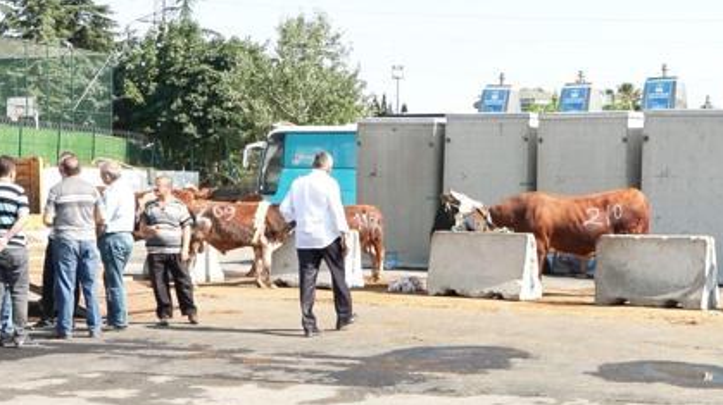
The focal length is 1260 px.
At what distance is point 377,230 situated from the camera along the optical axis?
20.7 meters

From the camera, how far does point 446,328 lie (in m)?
14.2

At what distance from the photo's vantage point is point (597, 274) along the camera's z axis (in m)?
17.3

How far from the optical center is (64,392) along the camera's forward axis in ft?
31.9

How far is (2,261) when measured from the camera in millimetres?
12768

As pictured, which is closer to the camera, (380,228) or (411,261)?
(380,228)

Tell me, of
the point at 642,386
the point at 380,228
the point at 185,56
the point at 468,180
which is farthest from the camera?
the point at 185,56

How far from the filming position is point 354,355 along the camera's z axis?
38.6 feet

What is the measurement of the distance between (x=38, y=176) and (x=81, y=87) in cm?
3374

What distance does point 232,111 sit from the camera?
56448 mm

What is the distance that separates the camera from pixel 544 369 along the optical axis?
10792 mm

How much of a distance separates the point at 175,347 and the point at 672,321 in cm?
614

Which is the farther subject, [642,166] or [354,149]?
[354,149]

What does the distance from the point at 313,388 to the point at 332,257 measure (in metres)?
3.97

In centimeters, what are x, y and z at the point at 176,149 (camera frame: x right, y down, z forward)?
(-850, -246, 5885)

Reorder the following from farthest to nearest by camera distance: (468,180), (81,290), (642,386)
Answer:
(468,180), (81,290), (642,386)

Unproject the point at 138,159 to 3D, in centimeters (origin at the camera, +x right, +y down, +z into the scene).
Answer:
(-971, -187, 5580)

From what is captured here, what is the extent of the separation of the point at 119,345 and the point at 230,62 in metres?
46.6

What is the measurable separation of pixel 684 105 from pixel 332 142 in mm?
7614

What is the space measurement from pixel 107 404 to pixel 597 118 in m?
15.5

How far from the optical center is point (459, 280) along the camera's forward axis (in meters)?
18.2

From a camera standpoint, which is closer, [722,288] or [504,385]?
[504,385]

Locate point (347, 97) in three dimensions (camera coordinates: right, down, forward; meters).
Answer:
(-0.57, -4.46, 53.74)
